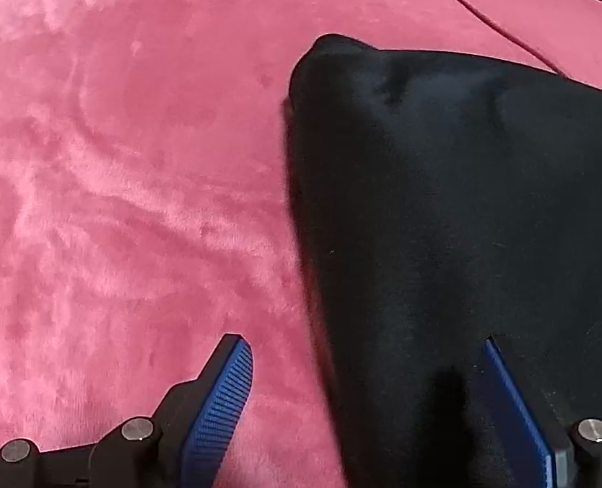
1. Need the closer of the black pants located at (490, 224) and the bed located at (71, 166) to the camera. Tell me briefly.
The black pants is in front.
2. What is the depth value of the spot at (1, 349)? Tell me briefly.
6.1 inches.
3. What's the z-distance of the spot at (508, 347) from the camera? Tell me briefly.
Close to 4.0 inches.
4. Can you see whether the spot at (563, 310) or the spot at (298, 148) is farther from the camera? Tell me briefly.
The farther one is the spot at (298, 148).
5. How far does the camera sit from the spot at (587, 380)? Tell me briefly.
The spot at (587, 380) sits about 5.3 inches away.
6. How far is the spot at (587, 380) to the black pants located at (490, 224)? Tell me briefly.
About 2.9 inches, straight-line.
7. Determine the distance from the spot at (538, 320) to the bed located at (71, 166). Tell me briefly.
My estimate is 9.0 inches.
